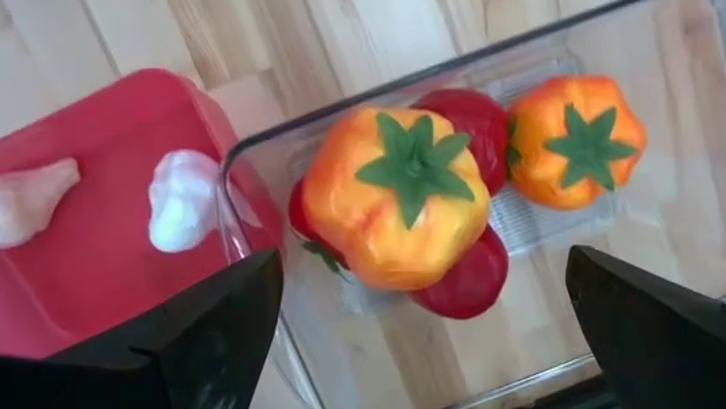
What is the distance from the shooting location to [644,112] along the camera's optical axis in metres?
0.287

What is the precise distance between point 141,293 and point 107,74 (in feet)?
0.462

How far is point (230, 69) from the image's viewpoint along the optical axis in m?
0.273

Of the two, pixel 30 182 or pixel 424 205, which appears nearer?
pixel 424 205

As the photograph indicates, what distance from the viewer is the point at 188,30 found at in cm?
26.8

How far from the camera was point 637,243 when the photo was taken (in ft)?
1.004

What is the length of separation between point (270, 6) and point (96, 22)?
103mm

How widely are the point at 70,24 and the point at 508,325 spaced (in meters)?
0.344

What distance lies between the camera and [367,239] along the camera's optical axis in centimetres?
16.6

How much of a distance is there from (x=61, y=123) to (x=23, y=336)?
144mm

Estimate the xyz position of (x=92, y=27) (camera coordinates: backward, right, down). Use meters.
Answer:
(-0.266, -0.161, -0.106)

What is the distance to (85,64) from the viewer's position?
270 mm

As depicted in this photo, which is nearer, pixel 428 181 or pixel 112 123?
pixel 428 181

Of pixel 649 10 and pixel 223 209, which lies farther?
pixel 649 10

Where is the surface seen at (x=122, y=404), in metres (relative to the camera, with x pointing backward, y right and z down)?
(-0.054, -0.028, 0.024)

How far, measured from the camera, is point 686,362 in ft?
0.222

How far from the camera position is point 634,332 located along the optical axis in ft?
0.260

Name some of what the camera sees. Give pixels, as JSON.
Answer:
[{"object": "clear basket", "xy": [703, 150]}]
